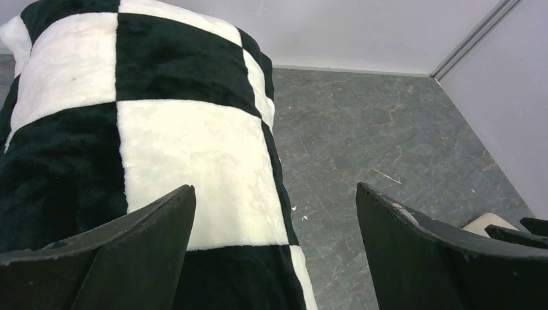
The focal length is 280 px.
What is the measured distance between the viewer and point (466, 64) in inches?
32.09

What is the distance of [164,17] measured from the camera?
35.2 centimetres

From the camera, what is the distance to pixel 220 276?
212 millimetres

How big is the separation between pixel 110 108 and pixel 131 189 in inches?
3.39

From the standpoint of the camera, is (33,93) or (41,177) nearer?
(41,177)

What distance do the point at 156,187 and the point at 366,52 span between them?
68.5 centimetres

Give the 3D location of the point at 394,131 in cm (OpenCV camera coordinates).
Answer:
(27.9, -5.8, 67.0)

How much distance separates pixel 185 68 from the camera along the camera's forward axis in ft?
1.003

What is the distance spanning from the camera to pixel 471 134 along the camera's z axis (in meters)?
0.763

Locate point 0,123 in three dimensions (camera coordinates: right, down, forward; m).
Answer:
(-0.299, -0.035, 0.298)

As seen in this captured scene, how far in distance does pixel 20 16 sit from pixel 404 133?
2.423 ft

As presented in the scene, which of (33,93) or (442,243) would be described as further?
(33,93)

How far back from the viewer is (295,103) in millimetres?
621

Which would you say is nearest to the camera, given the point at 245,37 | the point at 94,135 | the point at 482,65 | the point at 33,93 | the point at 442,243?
the point at 442,243

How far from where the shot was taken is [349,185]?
54.3cm

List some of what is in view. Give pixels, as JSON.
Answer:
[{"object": "beige cloth", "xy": [483, 224]}]

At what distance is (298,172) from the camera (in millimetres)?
525

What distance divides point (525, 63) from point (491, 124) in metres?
0.163
